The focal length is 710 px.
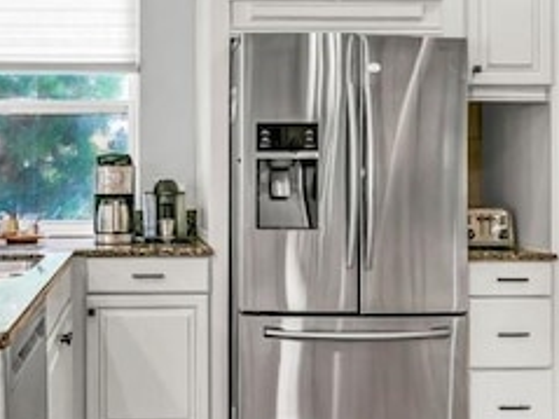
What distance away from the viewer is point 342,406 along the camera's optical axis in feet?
9.39

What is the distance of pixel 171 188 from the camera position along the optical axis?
3.26 meters

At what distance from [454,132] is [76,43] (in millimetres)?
1829

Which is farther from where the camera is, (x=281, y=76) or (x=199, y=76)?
(x=199, y=76)

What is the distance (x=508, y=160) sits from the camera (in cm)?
343

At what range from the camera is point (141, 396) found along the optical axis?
2.88 m

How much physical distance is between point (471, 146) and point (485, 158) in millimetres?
82

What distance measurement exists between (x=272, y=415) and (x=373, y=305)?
1.88 ft

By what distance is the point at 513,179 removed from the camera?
340 cm

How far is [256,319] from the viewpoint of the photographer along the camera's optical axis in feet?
9.22

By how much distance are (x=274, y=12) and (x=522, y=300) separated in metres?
1.55

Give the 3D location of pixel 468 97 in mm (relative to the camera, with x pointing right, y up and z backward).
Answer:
(740, 463, -3039)

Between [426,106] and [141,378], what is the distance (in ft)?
5.09

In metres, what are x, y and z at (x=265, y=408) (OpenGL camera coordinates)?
(-0.07, -0.76, -2.83)

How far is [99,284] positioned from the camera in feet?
9.21

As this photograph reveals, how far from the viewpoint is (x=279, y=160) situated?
277 centimetres

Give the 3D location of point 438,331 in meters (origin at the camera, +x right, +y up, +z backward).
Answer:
(0.58, -0.46, -2.93)

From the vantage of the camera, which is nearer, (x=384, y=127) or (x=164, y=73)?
(x=384, y=127)

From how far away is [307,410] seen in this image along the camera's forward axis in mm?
2845

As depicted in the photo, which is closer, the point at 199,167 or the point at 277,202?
the point at 277,202

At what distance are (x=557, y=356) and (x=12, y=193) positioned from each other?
2570 mm
